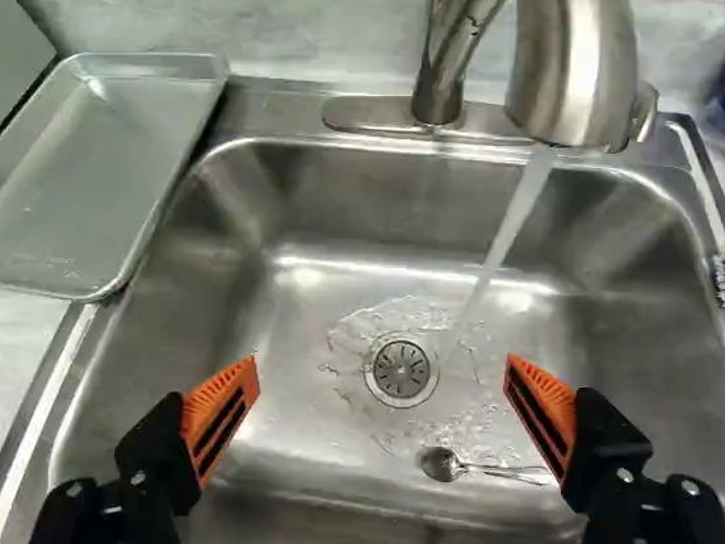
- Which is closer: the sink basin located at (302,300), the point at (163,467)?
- the point at (163,467)
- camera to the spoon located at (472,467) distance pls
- 390 millimeters
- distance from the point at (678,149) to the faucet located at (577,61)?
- 354 millimeters
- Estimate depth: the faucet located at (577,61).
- 118 millimeters
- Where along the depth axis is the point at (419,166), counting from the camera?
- 369 millimeters
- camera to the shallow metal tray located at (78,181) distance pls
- 359 millimeters
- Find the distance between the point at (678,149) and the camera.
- 334 millimeters
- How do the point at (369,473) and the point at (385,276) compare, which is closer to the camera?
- the point at (369,473)
